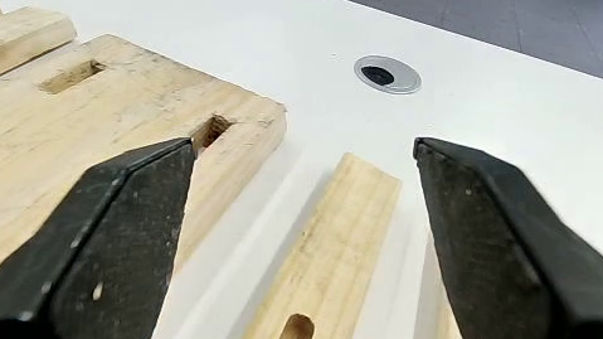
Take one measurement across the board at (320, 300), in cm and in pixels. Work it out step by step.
Actual size ≈ 3.5 cm
Edges: (276, 276), (356, 321)
Size in the image = √((356 − 276)² + (321 − 276)²) = 92 px
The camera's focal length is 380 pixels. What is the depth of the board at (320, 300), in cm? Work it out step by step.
Distance = focal length × actual size / size in the image = 380 × 3.5 / 92 = 14.5 cm
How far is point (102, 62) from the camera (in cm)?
23.4
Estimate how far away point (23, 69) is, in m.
0.22
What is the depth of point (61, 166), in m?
0.17
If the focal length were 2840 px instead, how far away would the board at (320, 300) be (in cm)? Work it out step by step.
Distance = focal length × actual size / size in the image = 2840 × 3.5 / 92 = 108.0 cm
